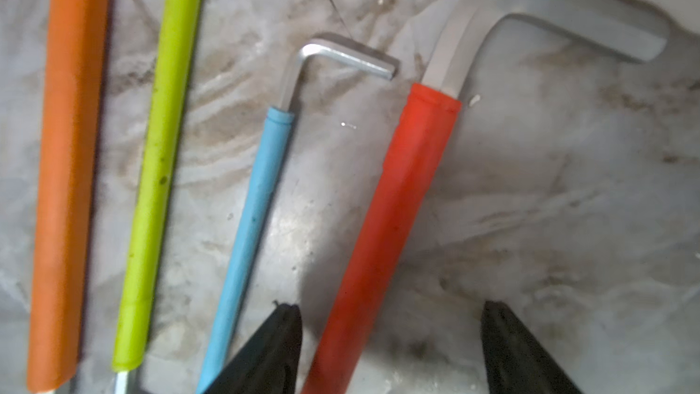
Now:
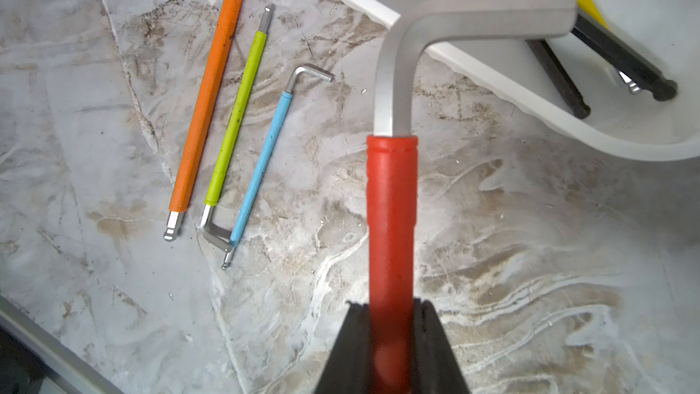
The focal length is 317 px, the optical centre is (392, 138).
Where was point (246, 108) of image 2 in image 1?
[180, 147]
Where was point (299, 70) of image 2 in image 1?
[308, 51]
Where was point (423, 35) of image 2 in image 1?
moved
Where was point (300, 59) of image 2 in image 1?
[304, 20]
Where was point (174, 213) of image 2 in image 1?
[42, 391]
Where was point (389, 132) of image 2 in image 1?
moved
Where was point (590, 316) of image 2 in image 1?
out of view
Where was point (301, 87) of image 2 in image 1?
[314, 92]
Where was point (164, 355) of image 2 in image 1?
out of view
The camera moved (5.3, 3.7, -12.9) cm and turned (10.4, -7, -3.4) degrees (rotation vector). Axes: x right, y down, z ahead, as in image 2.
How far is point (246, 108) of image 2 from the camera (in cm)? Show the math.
In image 1: (180, 147)
Lens distortion: small
Without the rotation = (180, 147) rotated by (-10.4, 7, 3.4) degrees = (227, 192)
Parallax in y = 192 - 108 = 84 px
Pixels from centre = 192 - 138 = 54 px
Depth = (focal length * move down - pixels from centre * move ahead) / parallax = (317 * 3.7 - 54 * (-12.9)) / 84 = (1172.9 - (-696.6)) / 84 = 1869.5 / 84 = 22.3 cm
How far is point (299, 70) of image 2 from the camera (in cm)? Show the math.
In image 1: (308, 51)
Lens distortion: small
Without the rotation = (308, 51) rotated by (-10.4, 7, 3.4) degrees = (354, 108)
Parallax in x = 354 - 299 = 55 px
Pixels from centre = 354 - 392 = -38 px
Depth = (focal length * move right - pixels from centre * move ahead) / parallax = (317 * 5.3 - (-38) * (-12.9)) / 55 = (1680.1 - 490.2) / 55 = 1189.9 / 55 = 21.6 cm
